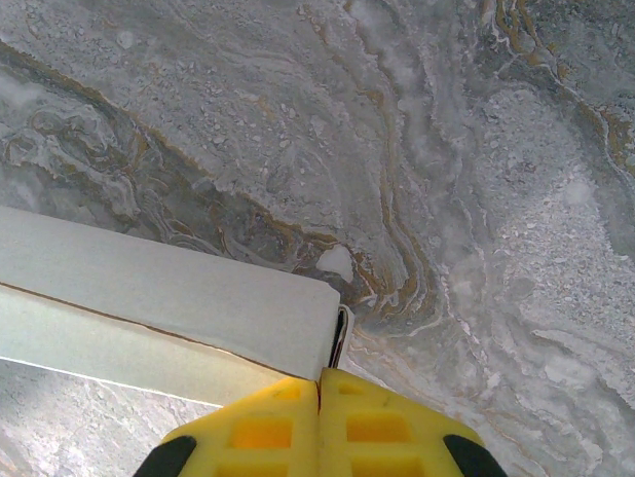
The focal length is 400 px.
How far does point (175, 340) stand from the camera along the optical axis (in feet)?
0.272

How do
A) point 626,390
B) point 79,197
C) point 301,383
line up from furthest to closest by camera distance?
point 79,197 → point 626,390 → point 301,383

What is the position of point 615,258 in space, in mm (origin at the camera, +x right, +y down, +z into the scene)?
(150, 10, 201)

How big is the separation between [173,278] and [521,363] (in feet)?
0.633

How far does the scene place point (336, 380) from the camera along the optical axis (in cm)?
8.5

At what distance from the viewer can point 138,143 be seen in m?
0.237

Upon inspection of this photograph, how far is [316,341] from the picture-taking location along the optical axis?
86 mm

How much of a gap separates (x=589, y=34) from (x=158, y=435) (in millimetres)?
327

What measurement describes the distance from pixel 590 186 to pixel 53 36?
1.032ft

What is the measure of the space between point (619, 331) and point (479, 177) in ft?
0.346

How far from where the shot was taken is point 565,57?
0.198m

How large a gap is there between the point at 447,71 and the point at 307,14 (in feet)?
0.265

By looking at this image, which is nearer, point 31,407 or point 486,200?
point 486,200

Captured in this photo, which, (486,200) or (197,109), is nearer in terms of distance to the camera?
(486,200)

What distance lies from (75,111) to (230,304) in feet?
0.714

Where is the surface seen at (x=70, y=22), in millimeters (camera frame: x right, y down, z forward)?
(-148, -130, 238)

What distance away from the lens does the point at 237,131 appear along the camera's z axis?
227 mm

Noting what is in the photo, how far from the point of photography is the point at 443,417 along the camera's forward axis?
6.8 centimetres

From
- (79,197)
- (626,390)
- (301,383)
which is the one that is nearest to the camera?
(301,383)

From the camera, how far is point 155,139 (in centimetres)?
23.5

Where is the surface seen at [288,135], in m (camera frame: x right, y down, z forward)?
(-0.016, -0.057, 0.222)

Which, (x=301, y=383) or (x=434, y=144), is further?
(x=434, y=144)

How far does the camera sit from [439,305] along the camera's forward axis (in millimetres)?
216
